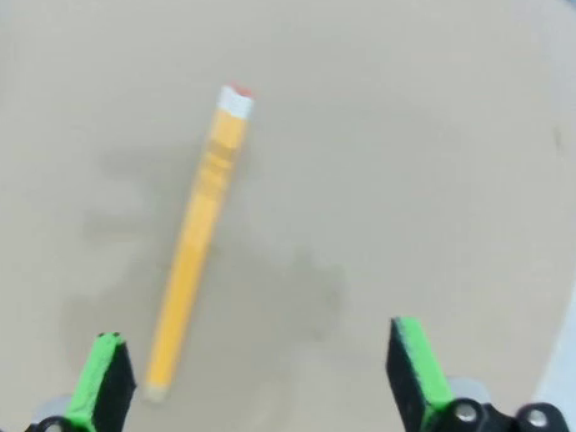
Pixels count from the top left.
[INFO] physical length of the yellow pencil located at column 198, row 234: 18.1 cm
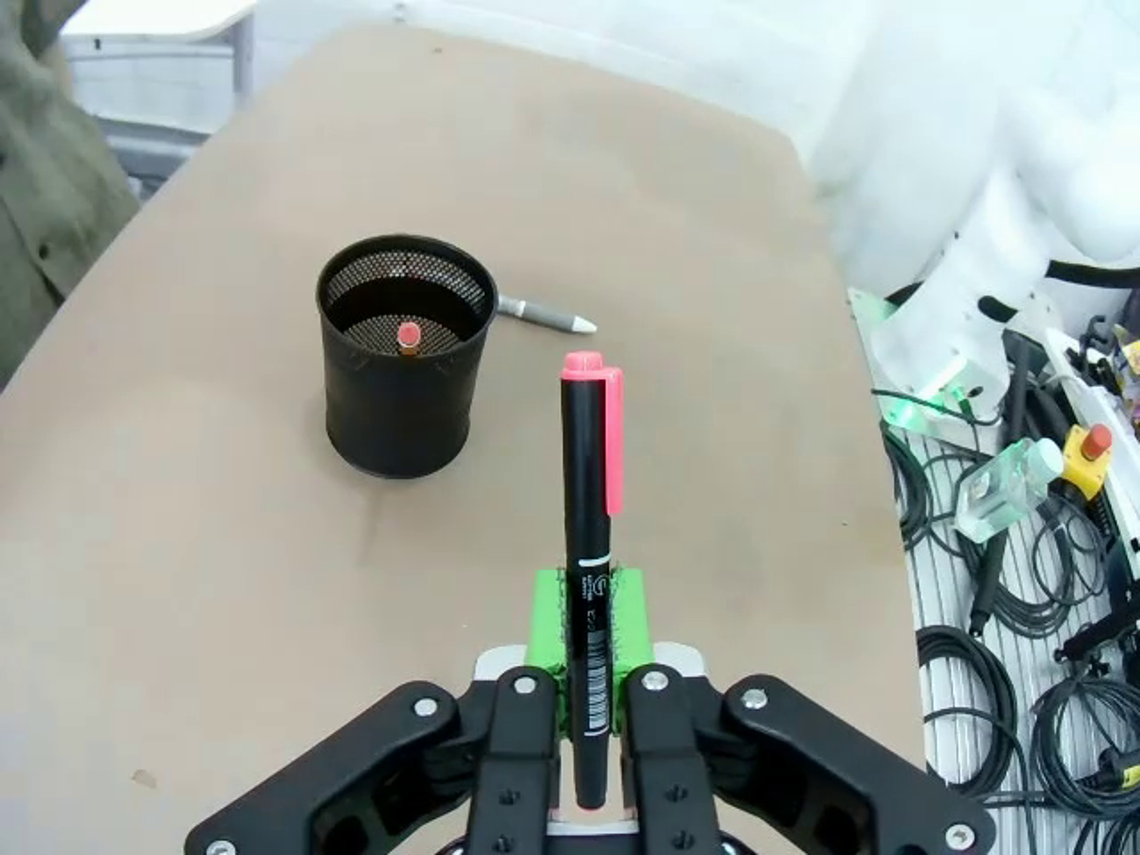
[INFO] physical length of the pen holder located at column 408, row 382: 12.1 cm
